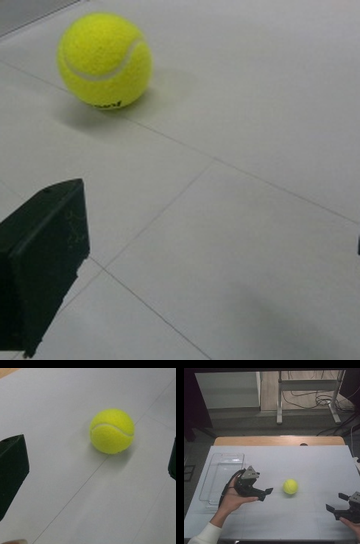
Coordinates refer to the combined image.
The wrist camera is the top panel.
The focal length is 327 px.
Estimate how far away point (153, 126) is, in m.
0.235
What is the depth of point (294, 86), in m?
0.250
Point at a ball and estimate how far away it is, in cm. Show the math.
Location: (104, 62)
Opposite edges: (57, 60), (150, 60)
Span in the image = 150 − 57 = 93 px
Actual span ≈ 6.3 cm
Depth = focal length × actual span ÷ span in the image = 327 × 6.3 ÷ 93 = 22.2 cm
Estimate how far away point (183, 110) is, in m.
0.244
